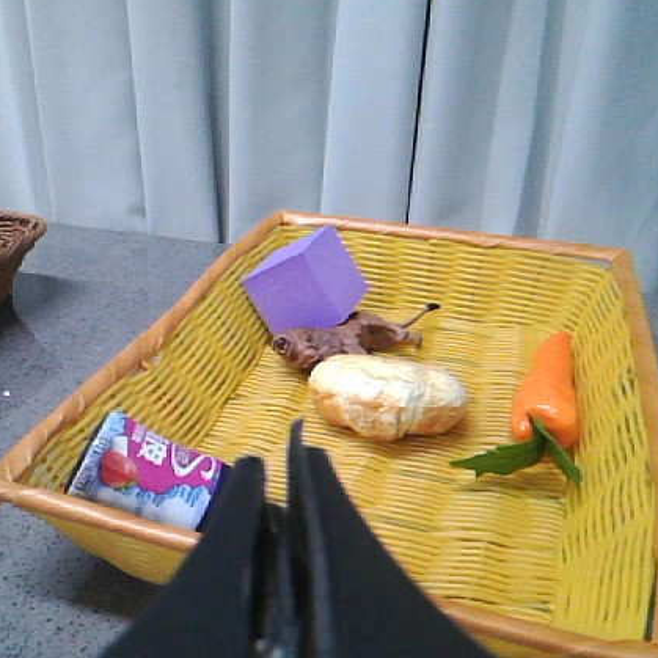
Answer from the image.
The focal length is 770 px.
Please determine how far apart the bread roll at (x=387, y=398) and the purple block at (x=310, y=283) are.

about 0.120m

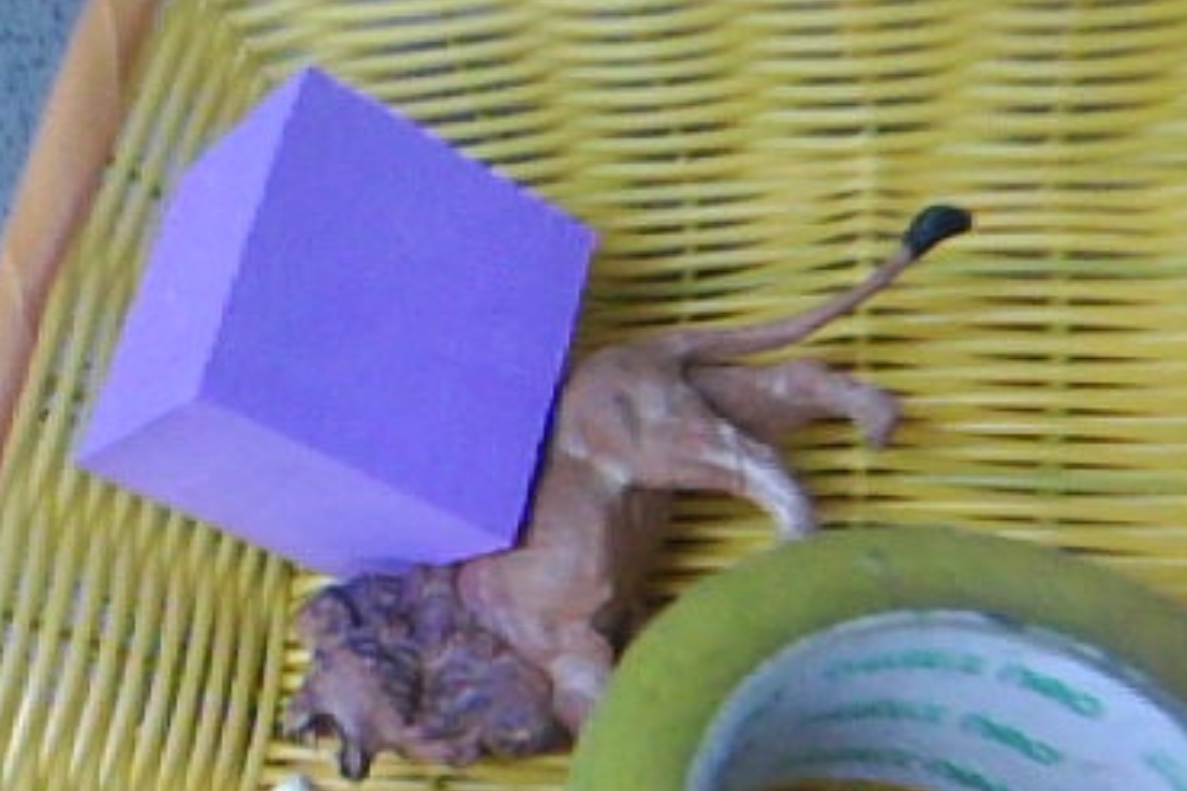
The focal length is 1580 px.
Please determine how far apart the tape at (x=989, y=673) and the purple block at (x=345, y=342) are.

about 0.106m

